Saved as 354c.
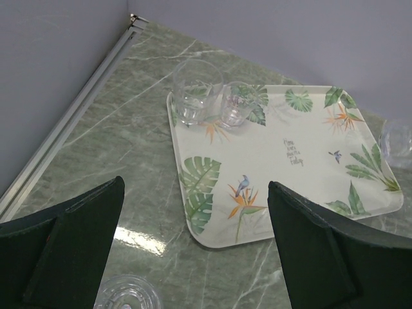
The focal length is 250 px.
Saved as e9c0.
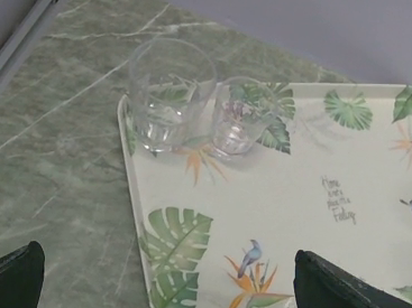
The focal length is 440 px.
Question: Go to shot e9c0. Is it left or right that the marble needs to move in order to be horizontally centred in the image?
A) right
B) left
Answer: A) right

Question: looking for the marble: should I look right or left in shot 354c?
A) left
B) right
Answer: A) left

